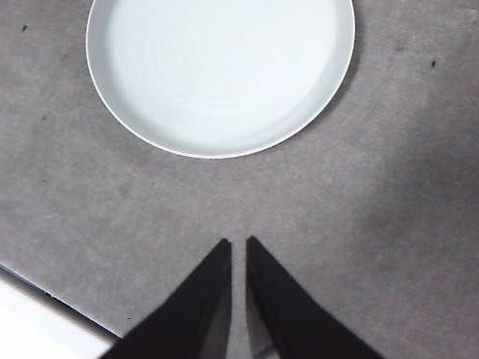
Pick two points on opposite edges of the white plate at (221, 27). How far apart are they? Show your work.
Actual size ≈ 18.6 cm
Opposite edges: (87, 36), (353, 36)
Size in pixels = 353 − 87 = 266 px
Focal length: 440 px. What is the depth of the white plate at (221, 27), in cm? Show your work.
Depth = focal length × actual size / size in pixels = 440 × 18.6 / 266 = 30.8 cm
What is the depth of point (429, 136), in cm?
28.9
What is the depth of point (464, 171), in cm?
28.2
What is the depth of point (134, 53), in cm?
32.1
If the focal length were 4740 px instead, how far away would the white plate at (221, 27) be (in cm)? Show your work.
Depth = focal length × actual size / size in pixels = 4740 × 18.6 / 266 = 331.4 cm
